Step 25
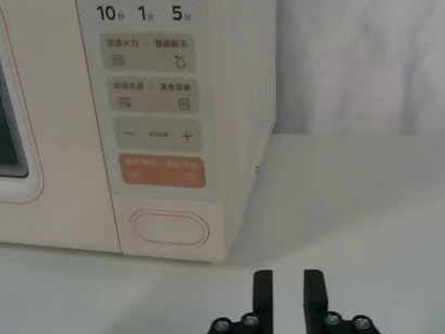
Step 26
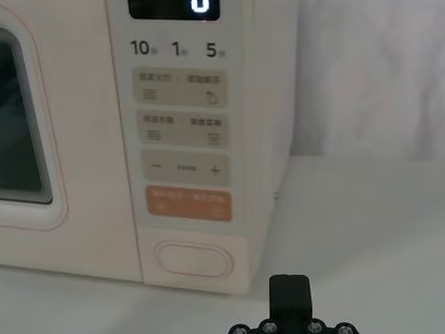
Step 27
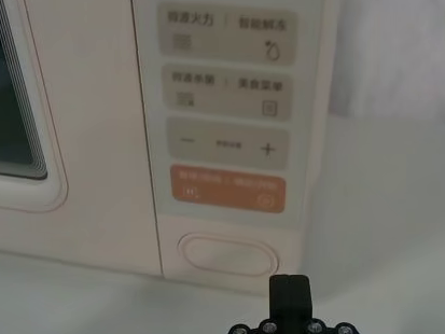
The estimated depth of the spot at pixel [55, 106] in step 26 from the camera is 28 cm.
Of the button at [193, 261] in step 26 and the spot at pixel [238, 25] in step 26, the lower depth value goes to the spot at pixel [238, 25] in step 26.
